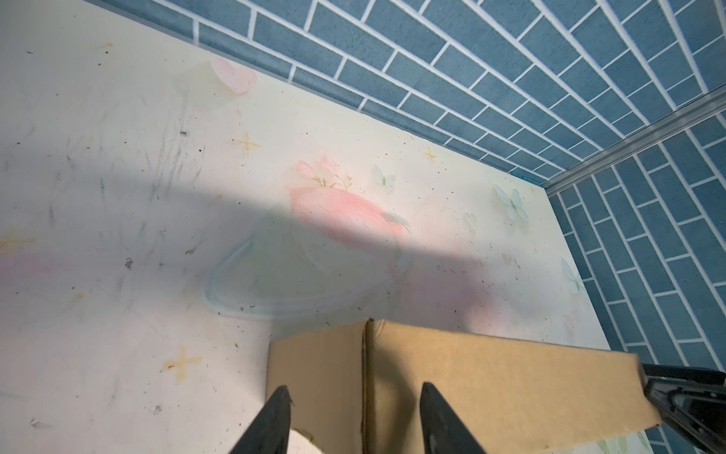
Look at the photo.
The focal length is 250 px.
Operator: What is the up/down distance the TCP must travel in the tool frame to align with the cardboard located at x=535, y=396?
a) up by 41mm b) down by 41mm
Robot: b
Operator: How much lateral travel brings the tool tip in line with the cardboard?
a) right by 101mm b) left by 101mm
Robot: a
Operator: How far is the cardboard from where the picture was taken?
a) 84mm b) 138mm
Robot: b
